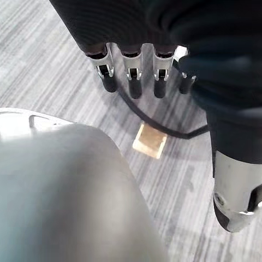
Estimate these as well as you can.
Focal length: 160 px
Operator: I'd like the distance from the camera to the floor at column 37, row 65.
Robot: 62.9 cm
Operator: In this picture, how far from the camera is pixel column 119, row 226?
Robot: 12.1 cm
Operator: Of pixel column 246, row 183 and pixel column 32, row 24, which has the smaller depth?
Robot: pixel column 246, row 183
